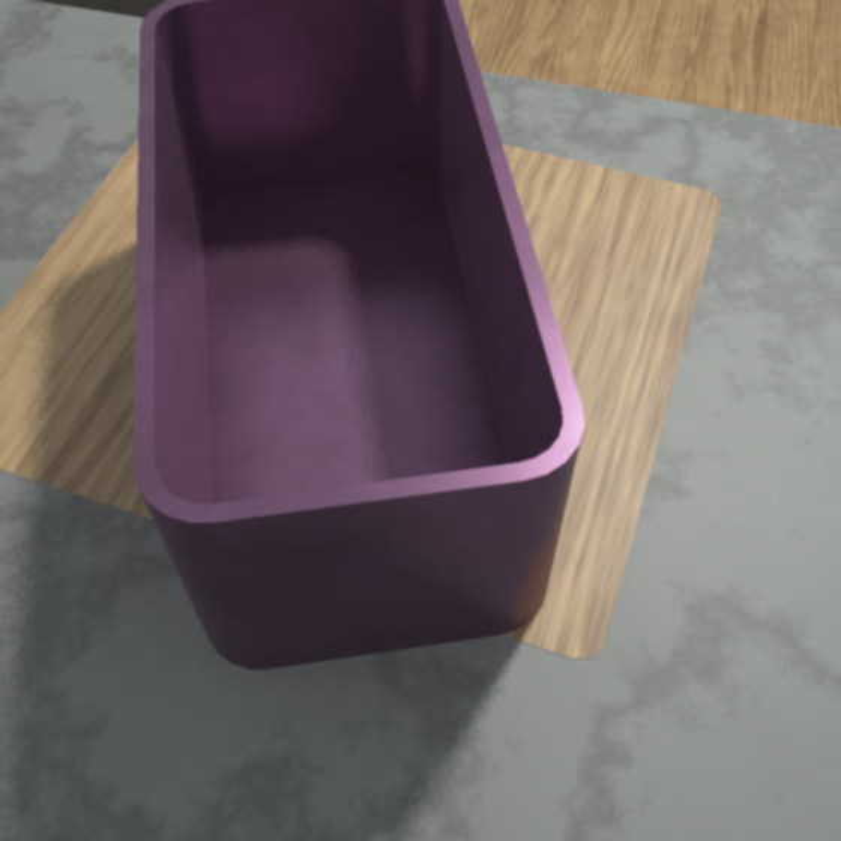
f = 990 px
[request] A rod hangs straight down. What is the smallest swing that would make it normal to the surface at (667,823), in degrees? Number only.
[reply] 0
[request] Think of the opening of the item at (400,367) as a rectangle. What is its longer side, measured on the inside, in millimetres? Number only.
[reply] 352
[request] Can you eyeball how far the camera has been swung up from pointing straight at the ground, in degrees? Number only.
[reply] 35
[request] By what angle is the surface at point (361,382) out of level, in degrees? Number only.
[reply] 0
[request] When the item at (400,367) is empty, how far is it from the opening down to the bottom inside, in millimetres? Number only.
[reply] 149
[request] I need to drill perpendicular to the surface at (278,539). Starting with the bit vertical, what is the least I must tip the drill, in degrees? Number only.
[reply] 90
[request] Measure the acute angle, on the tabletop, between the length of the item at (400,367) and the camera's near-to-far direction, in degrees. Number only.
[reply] 8
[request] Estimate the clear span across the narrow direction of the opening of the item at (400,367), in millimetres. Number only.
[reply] 172
